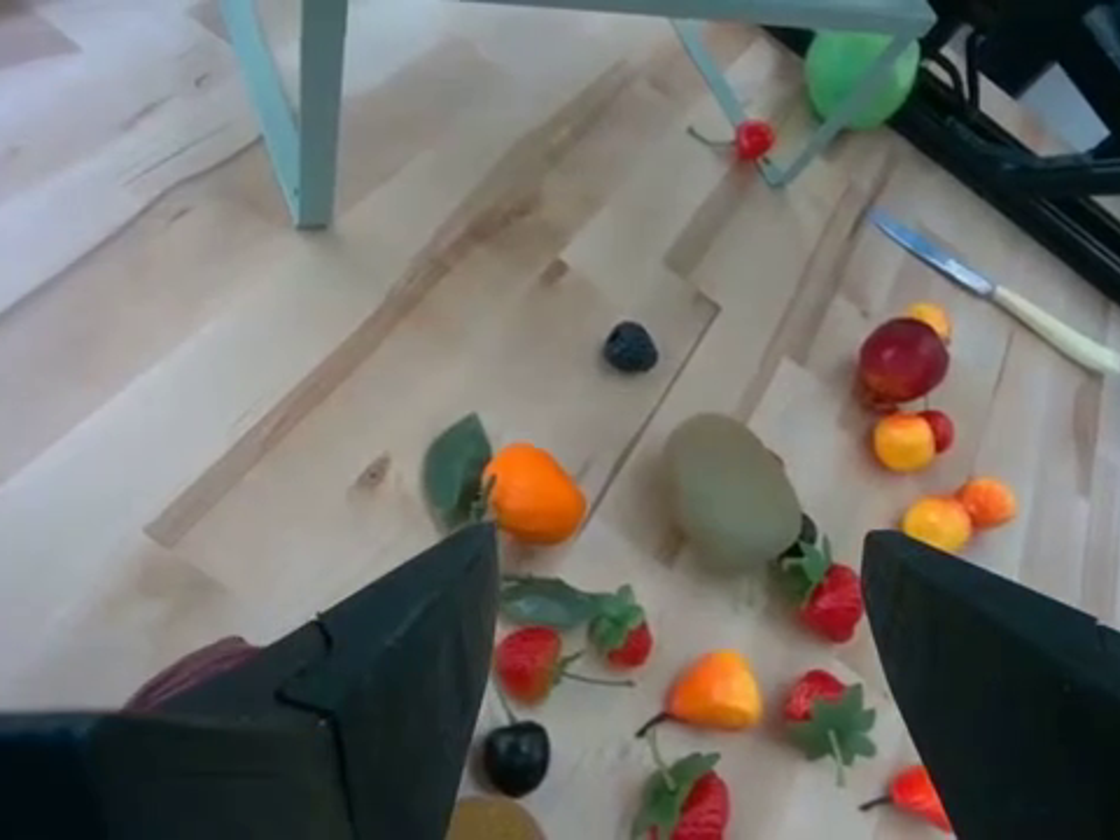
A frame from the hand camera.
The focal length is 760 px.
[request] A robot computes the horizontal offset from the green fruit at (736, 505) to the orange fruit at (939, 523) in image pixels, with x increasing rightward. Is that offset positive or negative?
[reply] Positive.
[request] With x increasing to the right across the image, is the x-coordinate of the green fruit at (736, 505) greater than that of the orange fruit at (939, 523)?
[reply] No.
